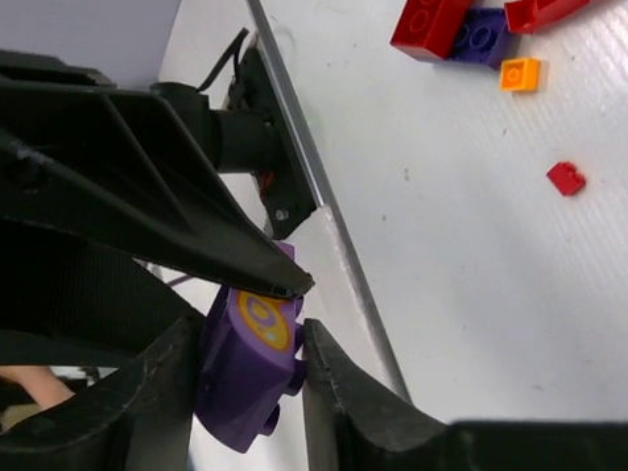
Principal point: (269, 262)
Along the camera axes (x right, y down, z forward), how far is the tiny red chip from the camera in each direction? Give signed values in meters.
(0.152, -0.043, 0.265)
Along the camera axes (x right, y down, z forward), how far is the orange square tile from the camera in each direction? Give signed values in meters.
(0.135, -0.102, 0.277)
